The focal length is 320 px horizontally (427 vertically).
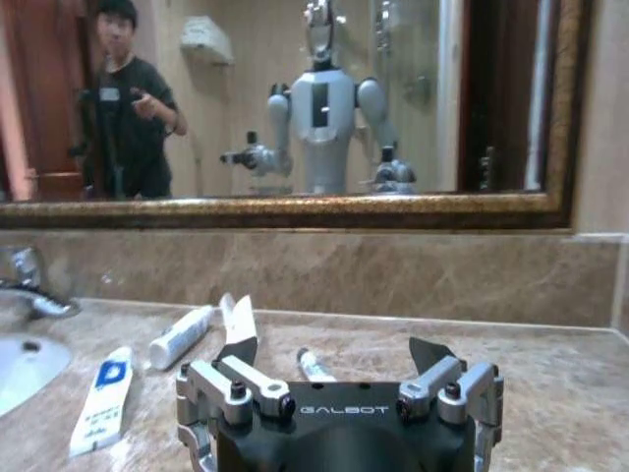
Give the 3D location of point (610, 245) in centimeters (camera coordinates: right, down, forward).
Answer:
(48.5, 0.2, 52.2)

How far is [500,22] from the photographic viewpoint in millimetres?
1351

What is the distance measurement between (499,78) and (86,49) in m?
2.436

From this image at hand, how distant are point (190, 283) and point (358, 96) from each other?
0.972 m

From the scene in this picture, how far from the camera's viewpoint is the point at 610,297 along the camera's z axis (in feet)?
1.746

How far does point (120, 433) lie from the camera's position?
385mm

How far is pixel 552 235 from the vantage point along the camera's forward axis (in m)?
0.539

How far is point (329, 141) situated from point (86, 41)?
183.4 cm

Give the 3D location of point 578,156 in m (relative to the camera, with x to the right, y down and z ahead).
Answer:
(0.424, -0.105, 0.512)

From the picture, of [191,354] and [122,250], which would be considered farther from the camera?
[122,250]

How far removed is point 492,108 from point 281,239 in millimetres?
1276

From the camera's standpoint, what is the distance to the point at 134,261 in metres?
0.715

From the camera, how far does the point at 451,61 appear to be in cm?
191.7

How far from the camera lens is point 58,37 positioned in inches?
81.34

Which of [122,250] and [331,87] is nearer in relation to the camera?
[122,250]

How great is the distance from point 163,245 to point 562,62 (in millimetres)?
777

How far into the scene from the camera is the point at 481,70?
1465 mm

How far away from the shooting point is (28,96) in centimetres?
216.8

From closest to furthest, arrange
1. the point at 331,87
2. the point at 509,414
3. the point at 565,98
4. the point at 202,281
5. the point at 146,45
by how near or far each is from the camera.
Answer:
the point at 509,414 → the point at 565,98 → the point at 202,281 → the point at 331,87 → the point at 146,45

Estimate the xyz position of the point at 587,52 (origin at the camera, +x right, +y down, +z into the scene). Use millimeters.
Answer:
(419, -222, 490)

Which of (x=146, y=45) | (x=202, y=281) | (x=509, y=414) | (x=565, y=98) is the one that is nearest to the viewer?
(x=509, y=414)

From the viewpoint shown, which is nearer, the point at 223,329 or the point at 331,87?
the point at 223,329

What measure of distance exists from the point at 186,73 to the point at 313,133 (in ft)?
5.148
